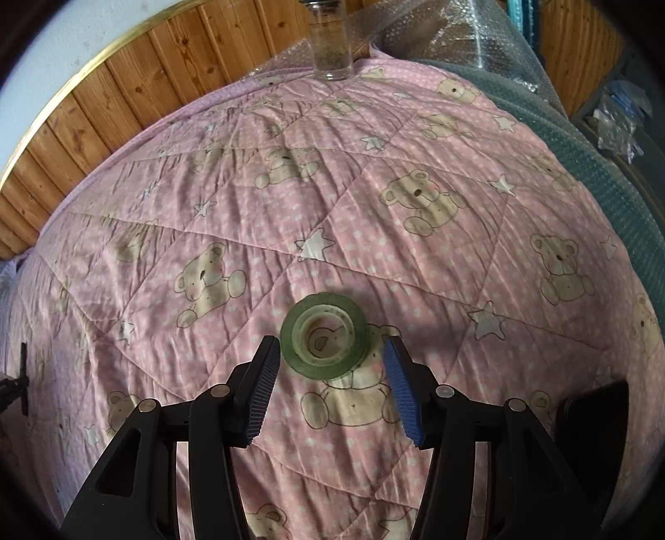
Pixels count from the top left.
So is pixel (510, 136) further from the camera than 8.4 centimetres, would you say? Yes
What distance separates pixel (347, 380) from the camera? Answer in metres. Approx. 0.127 metres
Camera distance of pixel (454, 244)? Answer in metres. Approx. 0.154 metres
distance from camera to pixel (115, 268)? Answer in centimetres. Approx. 19.8 centimetres
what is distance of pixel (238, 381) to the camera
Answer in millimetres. Approx. 83 millimetres
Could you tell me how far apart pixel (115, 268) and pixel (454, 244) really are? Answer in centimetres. Approx. 30.7 centimetres
